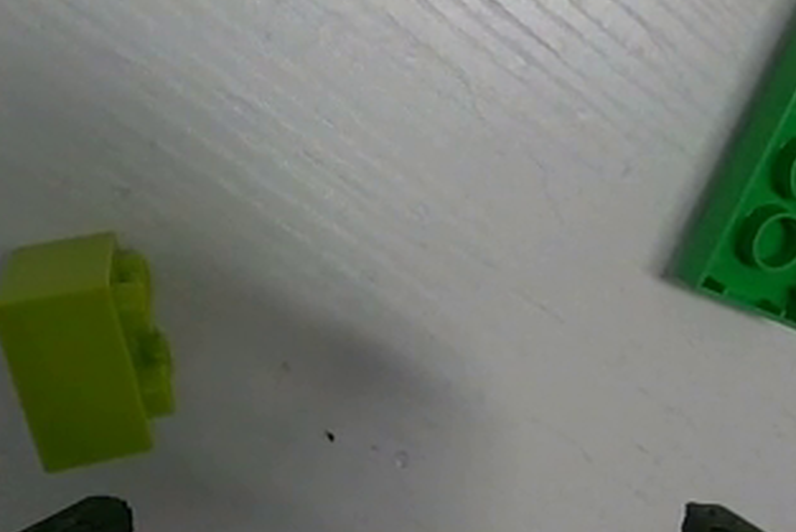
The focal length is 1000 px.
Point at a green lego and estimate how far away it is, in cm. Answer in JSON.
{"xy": [85, 350], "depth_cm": 16.5}
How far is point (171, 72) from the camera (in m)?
0.18
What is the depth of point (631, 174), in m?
0.21
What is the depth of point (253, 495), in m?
0.22
